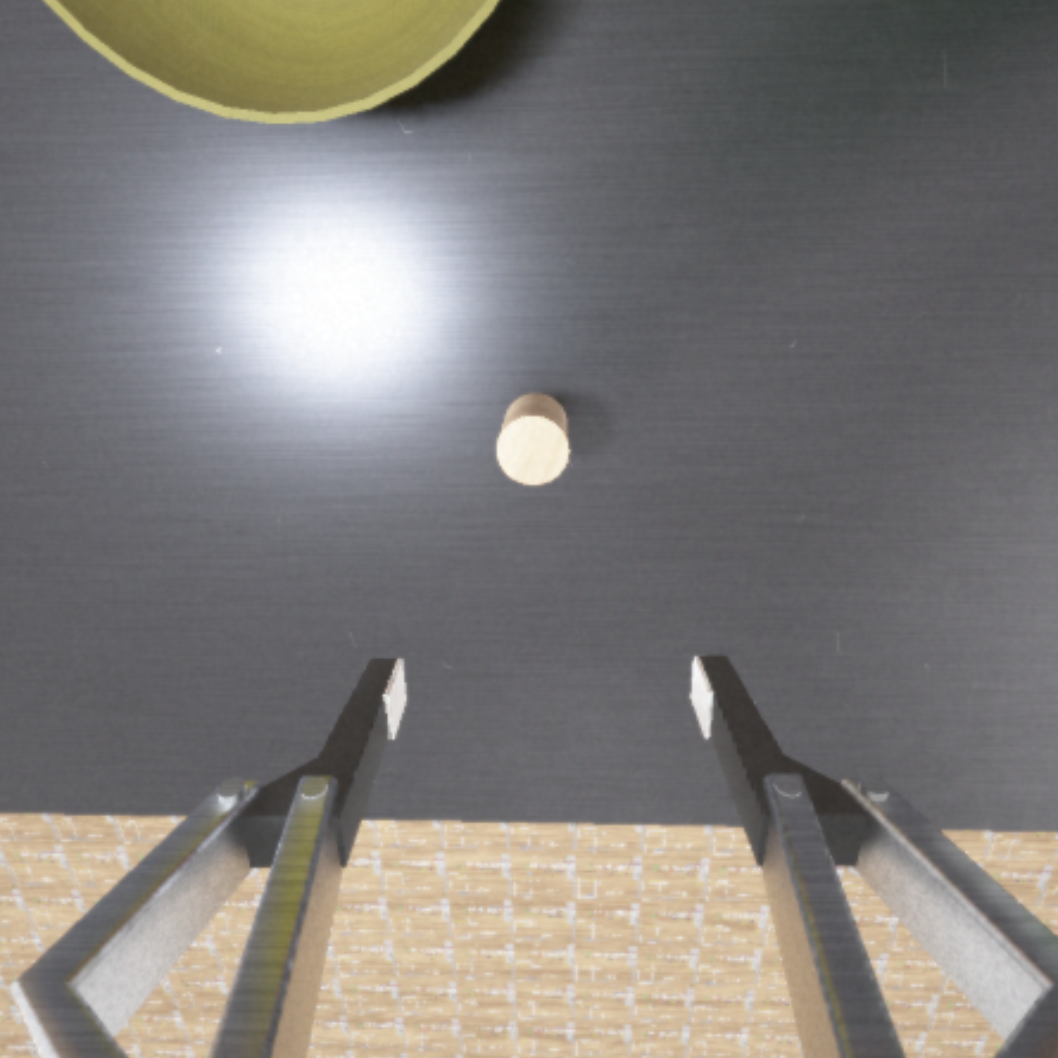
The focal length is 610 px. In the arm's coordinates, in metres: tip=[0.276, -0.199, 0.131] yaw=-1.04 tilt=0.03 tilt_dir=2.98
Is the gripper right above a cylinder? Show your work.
Cylinder: at (533, 441)
Going straight down, the gripper lands at: (551, 470)
Gap right in the image ≈ -0.007 m
Gap up in the image ≈ 0.027 m
Image right, in the arm's axes = (cos(yaw), sin(yaw)) = (cos(-1.04), sin(-1.04)) = (0.506, -0.862)
Image up, in the arm's axes = (-sin(yaw), cos(yaw)) = (0.862, 0.506)
Move = gap right × image right + gap up × image up = -0.007 × (0.506, -0.862) + 0.027 × (0.862, 0.506) = (0.020, 0.020) m
Target = tip + move = (0.276, -0.199) + (0.020, 0.020) = (0.296, -0.179) m
Length of the move = √(0.020² + 0.020²) = 0.028 m
Lined up (within 0.02 m)? 0.028 ≥ 0.02, so no
